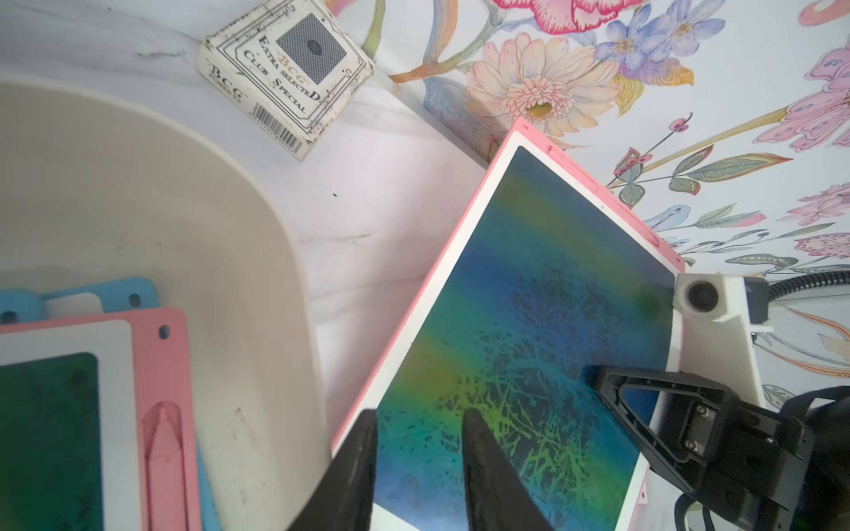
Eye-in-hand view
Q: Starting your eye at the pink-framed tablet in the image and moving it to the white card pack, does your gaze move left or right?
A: Left.
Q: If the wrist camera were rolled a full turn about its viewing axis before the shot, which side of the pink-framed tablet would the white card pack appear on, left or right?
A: Left.
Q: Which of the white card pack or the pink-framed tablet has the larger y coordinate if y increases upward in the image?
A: The white card pack.
